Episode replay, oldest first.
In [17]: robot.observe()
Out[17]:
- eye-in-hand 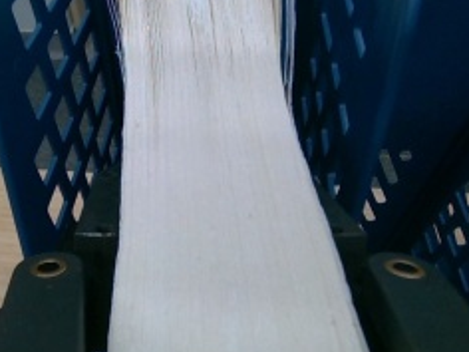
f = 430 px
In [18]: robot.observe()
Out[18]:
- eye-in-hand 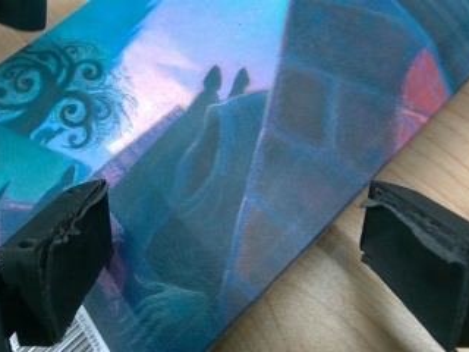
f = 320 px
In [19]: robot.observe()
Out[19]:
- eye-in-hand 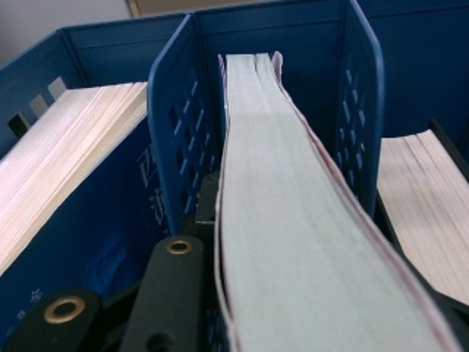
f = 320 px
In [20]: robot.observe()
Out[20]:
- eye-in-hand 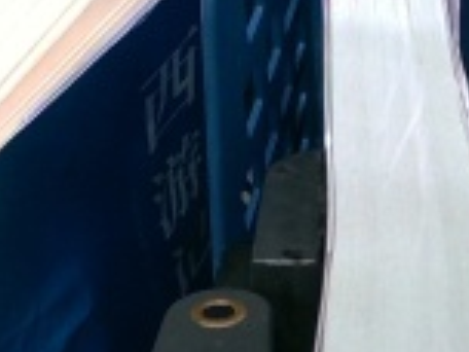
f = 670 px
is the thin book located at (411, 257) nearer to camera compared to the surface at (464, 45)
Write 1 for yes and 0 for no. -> 1
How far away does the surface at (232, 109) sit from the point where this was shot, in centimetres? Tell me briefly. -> 11.3 cm.
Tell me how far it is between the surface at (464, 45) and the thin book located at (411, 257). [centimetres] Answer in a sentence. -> The distance is about 13.3 cm.
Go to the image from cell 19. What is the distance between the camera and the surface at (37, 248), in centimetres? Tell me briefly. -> 10.8 cm from the camera.
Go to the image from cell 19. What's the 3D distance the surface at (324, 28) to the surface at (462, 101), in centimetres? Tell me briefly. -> Around 9.5 cm.
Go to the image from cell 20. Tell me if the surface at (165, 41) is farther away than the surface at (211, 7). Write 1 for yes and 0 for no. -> 1
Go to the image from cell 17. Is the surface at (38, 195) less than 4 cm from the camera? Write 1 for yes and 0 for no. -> 0
